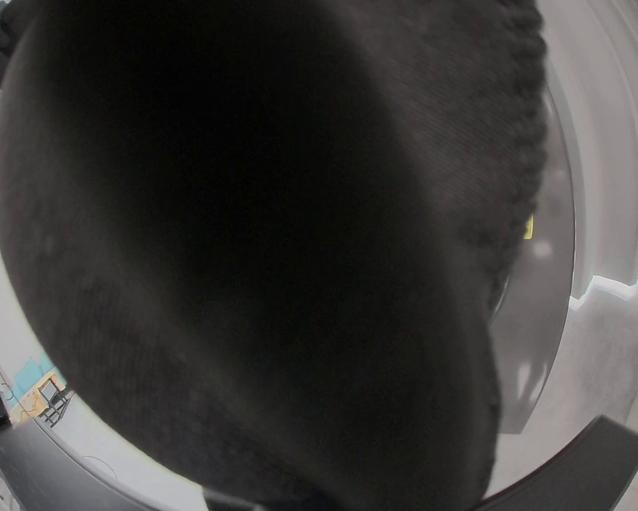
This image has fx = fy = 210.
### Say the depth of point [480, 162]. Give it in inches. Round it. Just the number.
5

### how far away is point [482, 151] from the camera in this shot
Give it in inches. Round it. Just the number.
5

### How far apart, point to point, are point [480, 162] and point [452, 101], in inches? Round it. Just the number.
2

